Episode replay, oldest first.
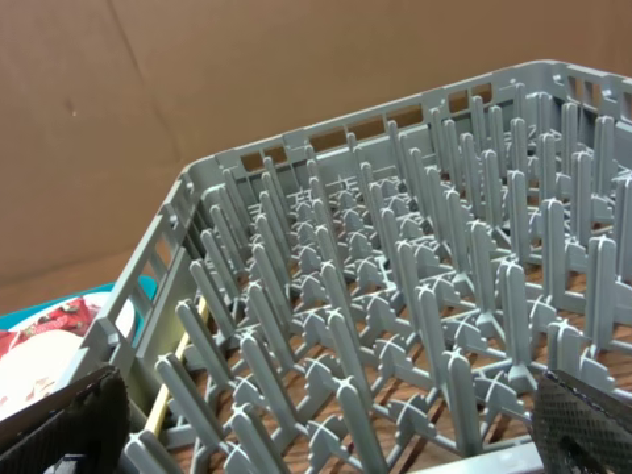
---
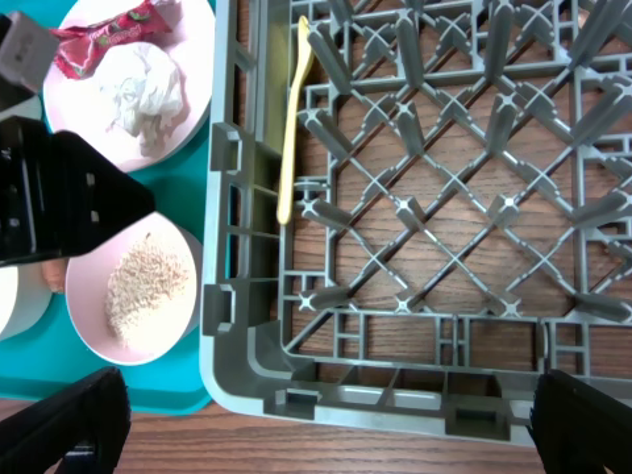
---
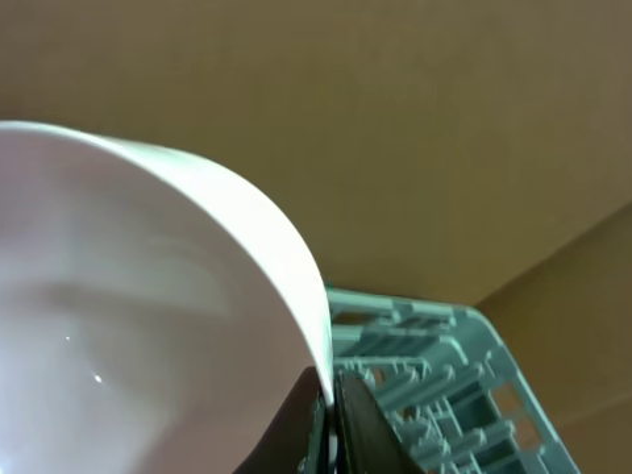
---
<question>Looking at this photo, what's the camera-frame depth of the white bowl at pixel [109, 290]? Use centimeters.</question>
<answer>12.6 cm.</answer>
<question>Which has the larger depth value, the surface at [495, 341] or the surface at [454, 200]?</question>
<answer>The surface at [495, 341].</answer>
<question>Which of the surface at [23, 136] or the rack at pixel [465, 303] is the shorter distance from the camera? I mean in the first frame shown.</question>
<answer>The rack at pixel [465, 303].</answer>
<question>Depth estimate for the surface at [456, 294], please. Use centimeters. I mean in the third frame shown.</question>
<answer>53.1 cm.</answer>
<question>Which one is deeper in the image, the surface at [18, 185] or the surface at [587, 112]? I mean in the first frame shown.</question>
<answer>The surface at [18, 185].</answer>
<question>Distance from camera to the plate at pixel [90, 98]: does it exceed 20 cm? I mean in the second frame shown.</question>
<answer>Yes.</answer>
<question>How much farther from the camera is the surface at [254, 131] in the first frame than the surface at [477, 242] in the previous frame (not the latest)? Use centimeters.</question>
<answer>29.2 cm.</answer>
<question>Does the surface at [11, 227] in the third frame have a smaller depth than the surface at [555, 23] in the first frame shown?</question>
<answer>Yes.</answer>
